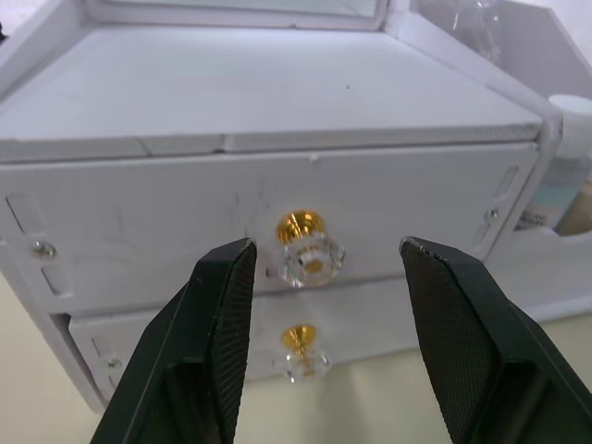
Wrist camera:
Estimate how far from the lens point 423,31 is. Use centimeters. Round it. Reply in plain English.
Point 423,31 has a depth from the camera of 19 cm.
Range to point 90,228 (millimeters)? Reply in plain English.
Point 90,228 sits 92 mm from the camera.
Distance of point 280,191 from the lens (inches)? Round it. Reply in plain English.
Point 280,191 has a depth from the camera of 4 in.
